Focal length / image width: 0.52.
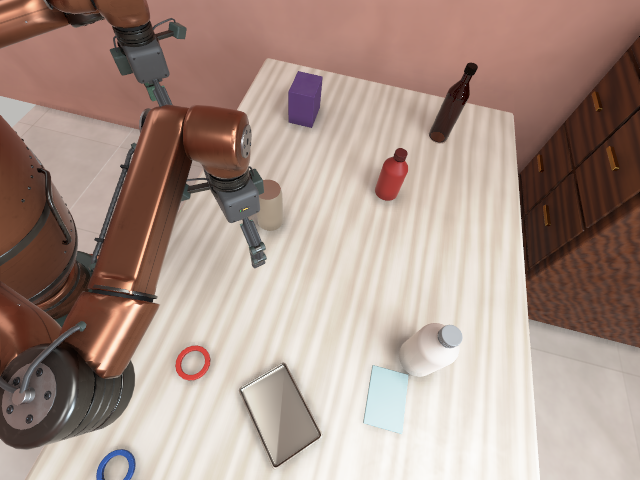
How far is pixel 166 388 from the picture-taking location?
77.3 centimetres

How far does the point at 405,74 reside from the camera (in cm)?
148.8

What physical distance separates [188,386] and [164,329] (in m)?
0.153

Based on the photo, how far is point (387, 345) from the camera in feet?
2.823

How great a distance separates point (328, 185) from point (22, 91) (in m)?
2.371

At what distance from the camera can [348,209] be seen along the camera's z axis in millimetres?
1065

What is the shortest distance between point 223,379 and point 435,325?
1.630 ft

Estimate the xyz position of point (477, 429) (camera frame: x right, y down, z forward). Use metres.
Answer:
(0.362, 0.435, 0.780)

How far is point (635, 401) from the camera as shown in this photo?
160.6cm

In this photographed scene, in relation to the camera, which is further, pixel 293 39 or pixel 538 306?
pixel 538 306

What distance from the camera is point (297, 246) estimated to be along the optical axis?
0.984m

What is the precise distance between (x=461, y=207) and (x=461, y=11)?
74.4 centimetres

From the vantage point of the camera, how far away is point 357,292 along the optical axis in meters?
0.927

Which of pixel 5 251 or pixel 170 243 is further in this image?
pixel 170 243

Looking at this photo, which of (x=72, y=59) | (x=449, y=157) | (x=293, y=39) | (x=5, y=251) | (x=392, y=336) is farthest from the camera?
(x=72, y=59)

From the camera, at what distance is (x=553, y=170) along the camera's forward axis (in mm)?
1461

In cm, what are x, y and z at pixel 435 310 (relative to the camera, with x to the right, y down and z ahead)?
(31.2, 19.0, 91.8)

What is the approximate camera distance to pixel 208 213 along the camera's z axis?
1.017 metres

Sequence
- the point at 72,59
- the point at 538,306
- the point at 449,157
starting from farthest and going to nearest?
the point at 72,59, the point at 538,306, the point at 449,157

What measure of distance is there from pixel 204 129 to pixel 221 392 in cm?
60.2

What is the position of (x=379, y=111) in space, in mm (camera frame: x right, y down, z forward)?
(229, -496, 1310)

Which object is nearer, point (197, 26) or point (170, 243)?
point (170, 243)

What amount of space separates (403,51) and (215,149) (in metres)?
1.264
